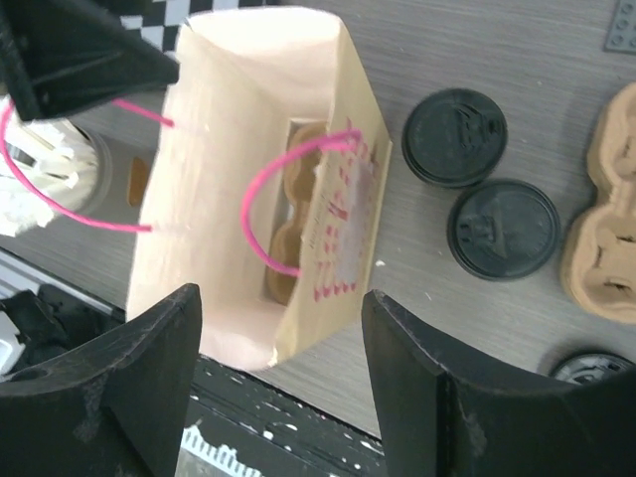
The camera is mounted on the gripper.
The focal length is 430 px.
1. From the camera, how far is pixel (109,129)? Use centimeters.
60.7 centimeters
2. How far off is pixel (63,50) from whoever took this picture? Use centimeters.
19.8 centimeters
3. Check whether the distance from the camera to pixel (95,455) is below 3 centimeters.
Nope
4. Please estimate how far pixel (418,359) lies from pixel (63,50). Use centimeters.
21.5 centimeters
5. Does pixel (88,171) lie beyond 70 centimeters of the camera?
Nope
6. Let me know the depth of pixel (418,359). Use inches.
3.4 inches
